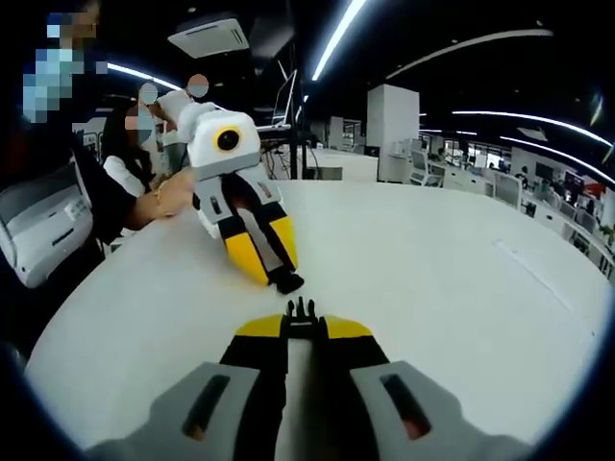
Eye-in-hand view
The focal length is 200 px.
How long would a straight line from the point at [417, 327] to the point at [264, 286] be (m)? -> around 0.131 m
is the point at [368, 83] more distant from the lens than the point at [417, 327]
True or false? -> true
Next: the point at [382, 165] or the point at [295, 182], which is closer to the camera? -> the point at [295, 182]
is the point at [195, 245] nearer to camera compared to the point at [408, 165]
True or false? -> true
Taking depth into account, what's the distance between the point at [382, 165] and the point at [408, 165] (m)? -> around 0.638 m
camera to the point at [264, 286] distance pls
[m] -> around 0.169 m
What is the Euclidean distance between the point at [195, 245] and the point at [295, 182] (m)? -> around 0.404 m
